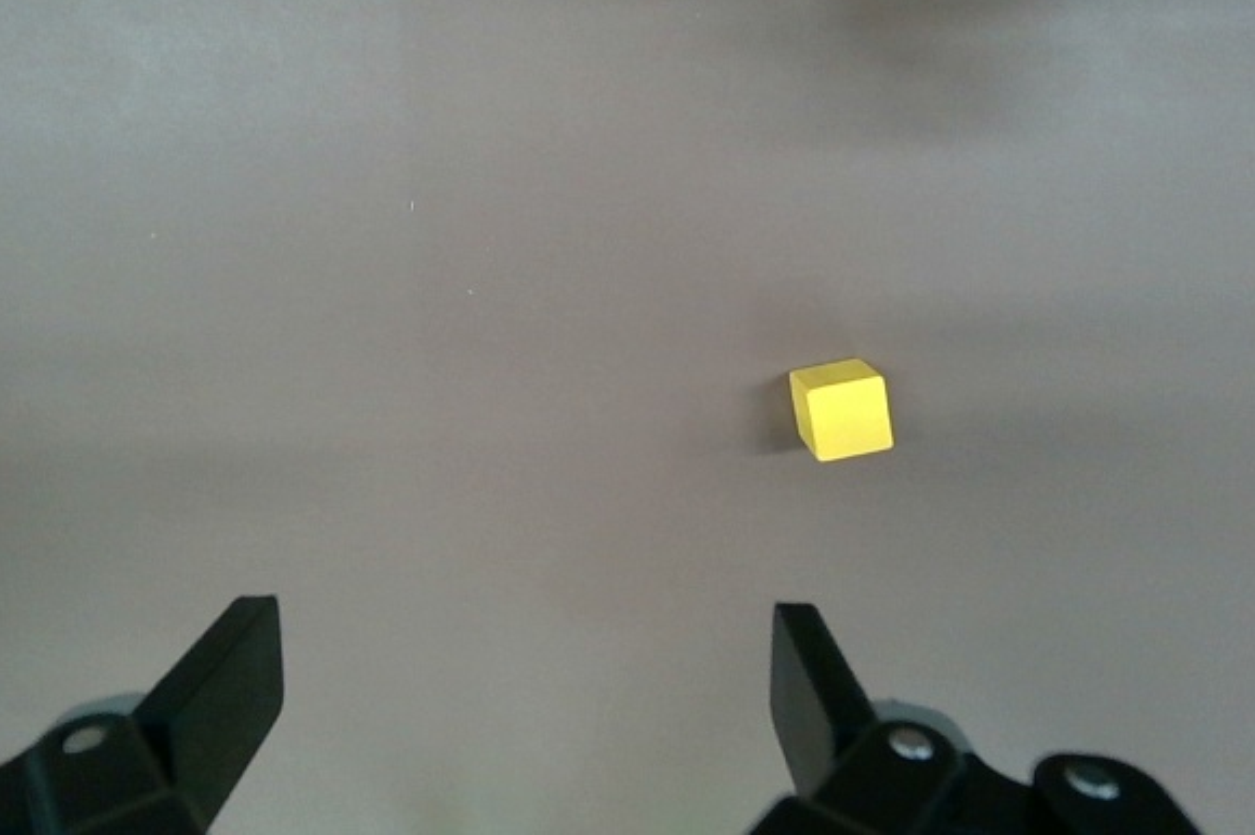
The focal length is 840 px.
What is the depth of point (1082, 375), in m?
0.568
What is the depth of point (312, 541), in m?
0.598
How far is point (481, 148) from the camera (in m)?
0.541
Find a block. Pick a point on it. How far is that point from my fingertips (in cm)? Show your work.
Where the fingertips would meet: at (534, 624), depth ≈ 16.4 cm
Block: at (842, 412), depth ≈ 52.9 cm
Forward = object depth - fingertip depth = 52.9 - 16.4 = 36.5 cm
Right of the fingertips ≈ 17.1 cm
Down from the fingertips ≈ -0.1 cm
Straight-line distance = √(forward² + right² + down²) = √(36.5² + 17.1² + (-0.1)²) = 40.3 cm
